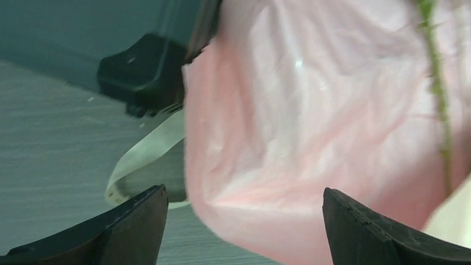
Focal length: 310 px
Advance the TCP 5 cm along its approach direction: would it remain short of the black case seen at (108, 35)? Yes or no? Yes.
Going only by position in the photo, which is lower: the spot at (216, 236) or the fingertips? The spot at (216, 236).
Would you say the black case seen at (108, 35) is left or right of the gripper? Left.
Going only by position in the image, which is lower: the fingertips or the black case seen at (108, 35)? The fingertips.
